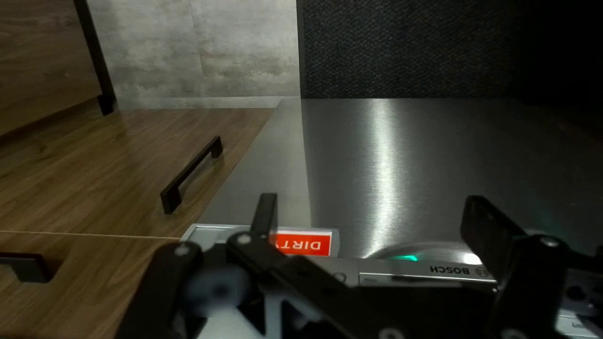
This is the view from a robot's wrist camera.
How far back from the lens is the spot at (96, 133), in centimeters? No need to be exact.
83 cm or so.

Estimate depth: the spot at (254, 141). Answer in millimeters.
It's 683 mm away.

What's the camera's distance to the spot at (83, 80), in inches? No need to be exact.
Estimated at 36 in.

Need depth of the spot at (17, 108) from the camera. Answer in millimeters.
Its depth is about 732 mm.

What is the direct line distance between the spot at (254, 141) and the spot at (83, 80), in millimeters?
Straight line: 576 mm.

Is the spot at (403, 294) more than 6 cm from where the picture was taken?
Yes.

